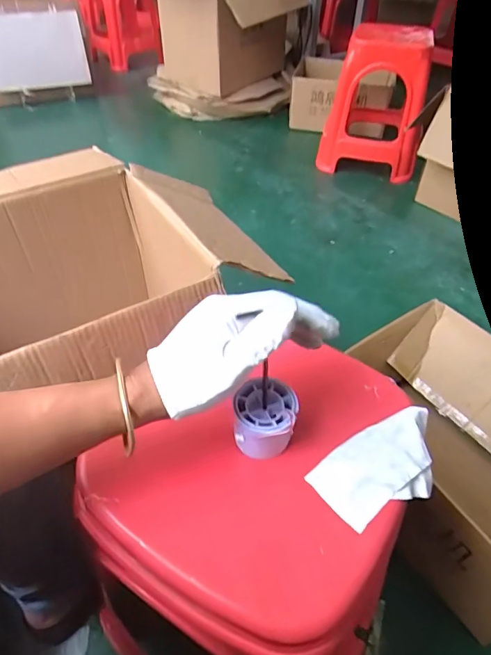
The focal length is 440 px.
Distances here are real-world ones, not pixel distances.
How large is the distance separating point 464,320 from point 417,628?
1.717 ft

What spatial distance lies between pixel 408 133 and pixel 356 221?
14.22 inches

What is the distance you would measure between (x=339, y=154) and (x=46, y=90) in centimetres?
153.5

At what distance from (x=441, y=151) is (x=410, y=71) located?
0.303 metres

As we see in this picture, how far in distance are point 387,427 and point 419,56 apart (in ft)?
4.515

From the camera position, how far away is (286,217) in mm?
1430

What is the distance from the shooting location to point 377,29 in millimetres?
1393

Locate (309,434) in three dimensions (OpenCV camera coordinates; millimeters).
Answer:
(59, 99, 405)

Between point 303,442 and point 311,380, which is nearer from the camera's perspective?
point 303,442

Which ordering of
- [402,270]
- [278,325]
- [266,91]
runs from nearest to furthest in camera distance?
[278,325] → [402,270] → [266,91]

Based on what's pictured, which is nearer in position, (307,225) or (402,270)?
(402,270)

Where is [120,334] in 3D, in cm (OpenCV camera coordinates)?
(-15.5, 0.8, 54.7)

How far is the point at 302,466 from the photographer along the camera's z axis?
38.3 cm

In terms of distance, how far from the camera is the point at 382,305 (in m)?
1.165

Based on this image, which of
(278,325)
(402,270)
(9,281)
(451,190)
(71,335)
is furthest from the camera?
(451,190)

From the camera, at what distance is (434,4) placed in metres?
2.234

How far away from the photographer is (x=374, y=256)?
4.251 ft

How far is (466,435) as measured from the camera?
79.8cm

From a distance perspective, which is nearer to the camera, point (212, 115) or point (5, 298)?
point (5, 298)

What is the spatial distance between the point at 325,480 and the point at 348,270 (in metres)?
0.972

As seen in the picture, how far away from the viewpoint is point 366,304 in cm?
117.5

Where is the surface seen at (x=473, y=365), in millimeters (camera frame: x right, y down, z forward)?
(423, 70, 815)

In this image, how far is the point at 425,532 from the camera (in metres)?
0.638
